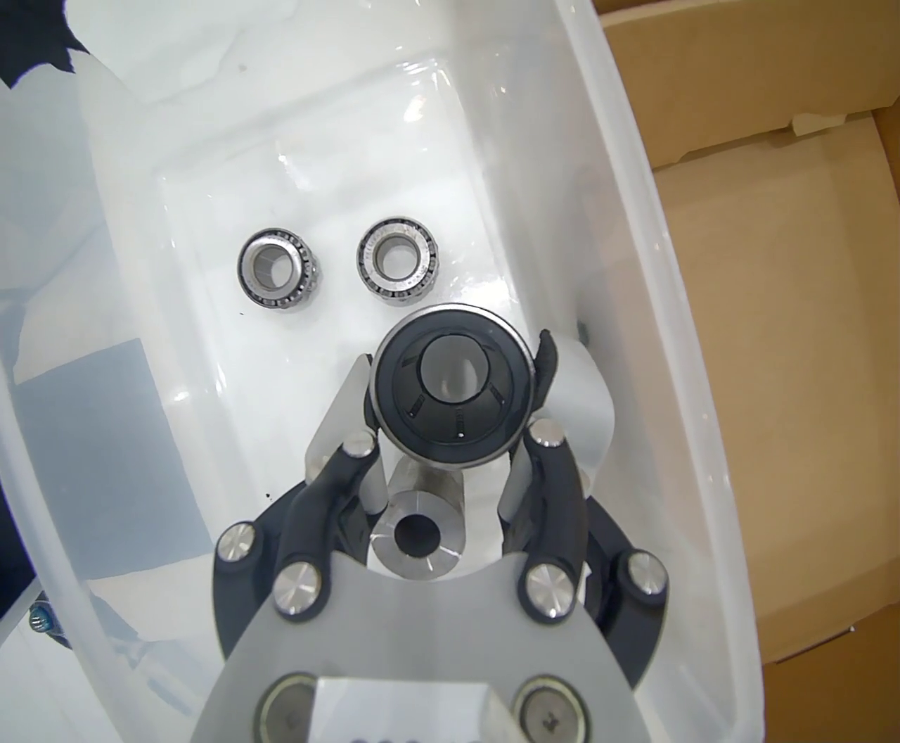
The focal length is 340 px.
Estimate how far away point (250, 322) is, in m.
0.179
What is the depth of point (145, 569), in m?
0.194
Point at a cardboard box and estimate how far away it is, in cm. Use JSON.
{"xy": [779, 194], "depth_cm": 15.2}
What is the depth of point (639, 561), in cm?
6.9
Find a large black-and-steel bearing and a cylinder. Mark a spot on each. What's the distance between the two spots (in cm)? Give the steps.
Large black-and-steel bearing: pixel (448, 432), depth ≈ 10.7 cm
Cylinder: pixel (420, 535), depth ≈ 12.8 cm
Gap across the image ≈ 4.6 cm
Depth gap = 12.8 - 10.7 = 2.1 cm
Distance = sqrt(gap across the image^2 + depth gap^2) = sqrt(4.6^2 + 2.1^2) = 5.1 cm
